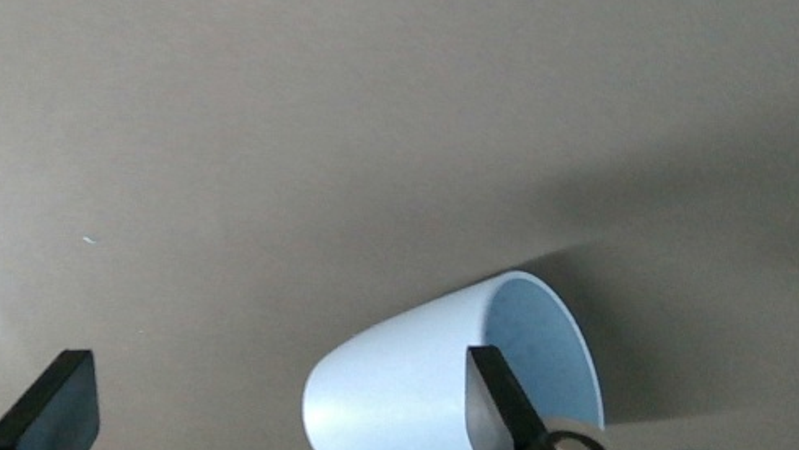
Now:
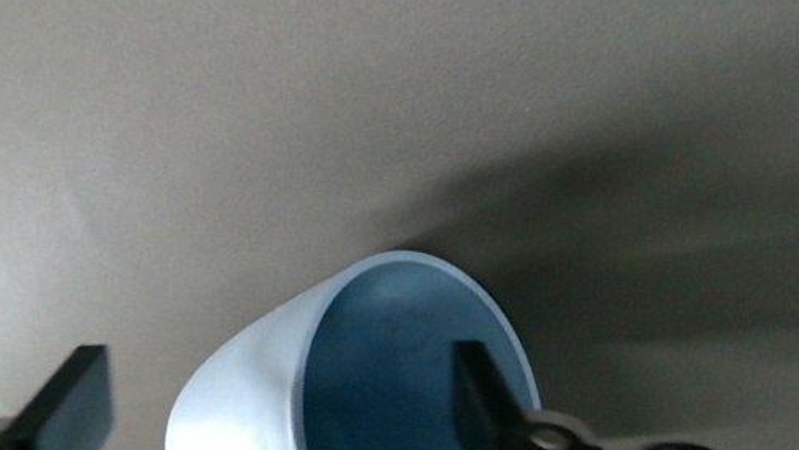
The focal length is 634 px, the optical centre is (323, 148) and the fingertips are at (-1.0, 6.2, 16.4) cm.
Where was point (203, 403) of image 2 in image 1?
[350, 373]
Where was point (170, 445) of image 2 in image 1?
[308, 410]
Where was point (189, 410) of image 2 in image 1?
[332, 379]
